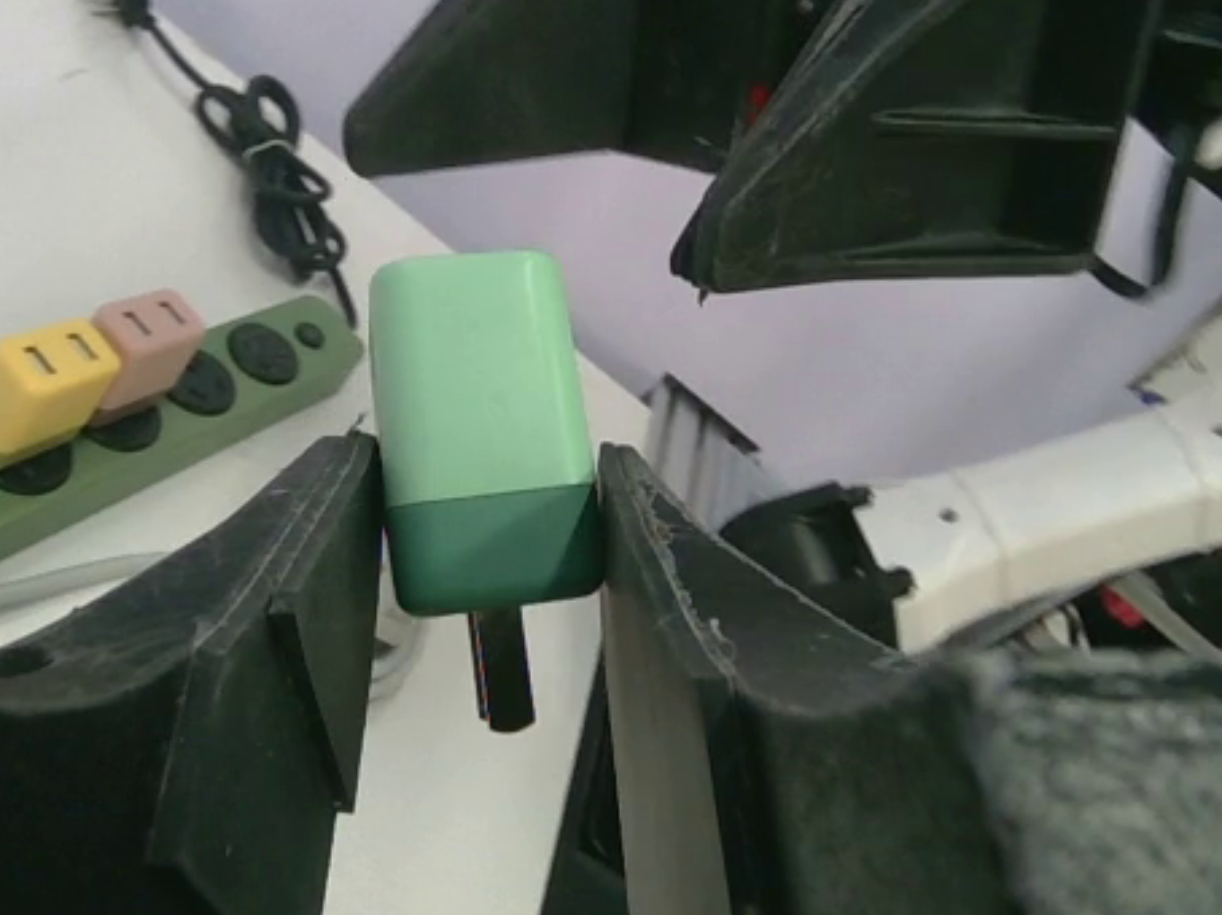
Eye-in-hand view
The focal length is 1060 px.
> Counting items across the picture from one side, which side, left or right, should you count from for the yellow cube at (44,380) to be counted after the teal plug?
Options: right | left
right
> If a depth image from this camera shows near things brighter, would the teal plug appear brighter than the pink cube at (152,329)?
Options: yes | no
yes
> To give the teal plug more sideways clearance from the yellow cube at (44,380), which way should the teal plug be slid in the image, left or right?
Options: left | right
right
